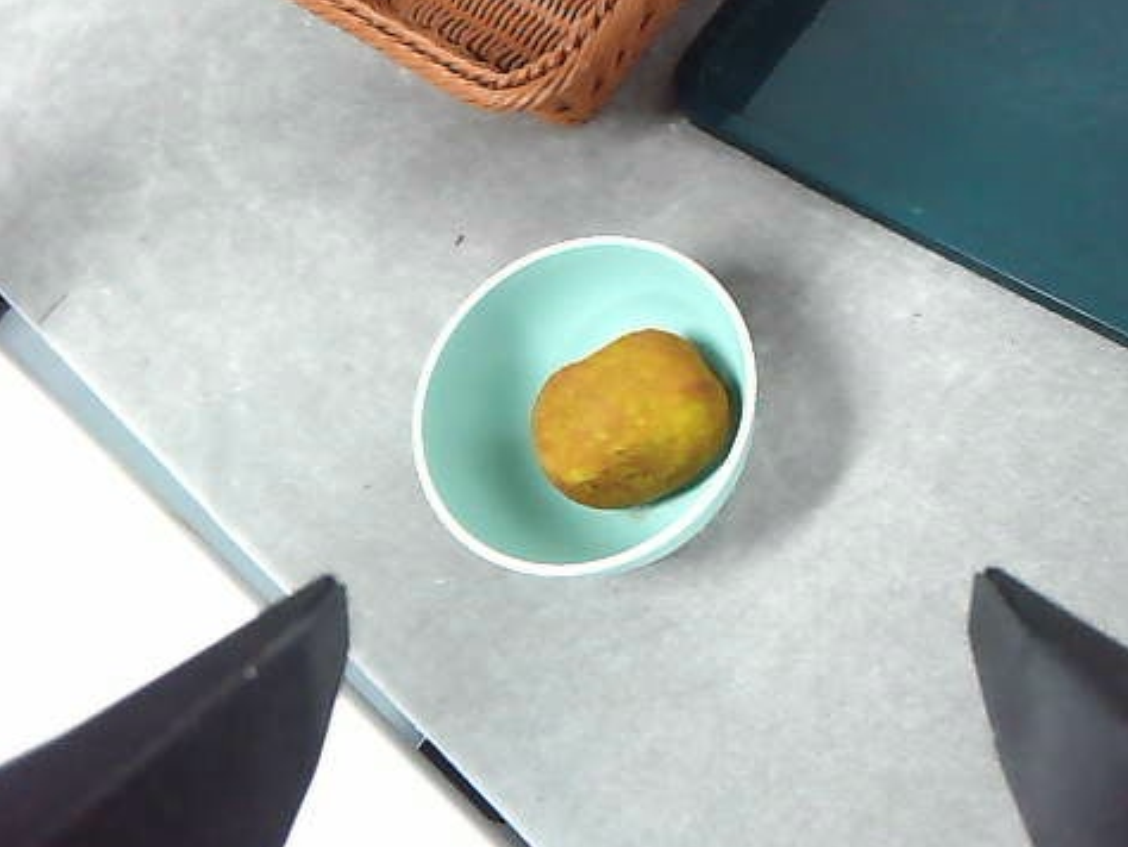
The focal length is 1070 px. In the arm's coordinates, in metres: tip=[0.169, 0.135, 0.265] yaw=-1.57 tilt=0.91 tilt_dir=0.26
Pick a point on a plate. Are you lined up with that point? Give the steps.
Plate: at (1069, 93)
Spot straight below the gripper: (904, 809)
Gap right in the picture ≈ 0.088 m
Gap up in the picture ≈ 0.246 m
Picture right, in the arm's axes = (cos(yaw), sin(yaw)) = (cos(-1.57), sin(-1.57)) = (0.001, -1.000)
Picture up, in the arm's axes = (-sin(yaw), cos(yaw)) = (1.000, 0.001)
Move = gap right × picture right + gap up × picture up = 0.088 × (0.001, -1.000) + 0.246 × (1.000, 0.001) = (0.246, -0.088) m
Target = tip + move = (0.169, 0.135) + (0.246, -0.088) = (0.415, 0.047) m
Distance to move = √(0.246² + (-0.088)²) = 0.261 m
Lined up (within 0.02 m)? 0.261 ≥ 0.02, so no
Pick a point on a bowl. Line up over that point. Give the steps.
Bowl: at (477, 427)
Spot straight below the gripper: (904, 809)
Gap right in the picture ≈ -0.131 m
Gap up in the picture ≈ 0.123 m
Picture right, in the arm's axes = (cos(yaw), sin(yaw)) = (cos(-1.57), sin(-1.57)) = (0.001, -1.000)
Picture up, in the arm's axes = (-sin(yaw), cos(yaw)) = (1.000, 0.001)
Move = gap right × picture right + gap up × picture up = -0.131 × (0.001, -1.000) + 0.123 × (1.000, 0.001) = (0.123, 0.131) m
Target = tip + move = (0.169, 0.135) + (0.123, 0.131) = (0.292, 0.266) m
Distance to move = √(0.123² + 0.131²) = 0.180 m
Already lined up (within 0.02 m)? 0.180 ≥ 0.02, so no
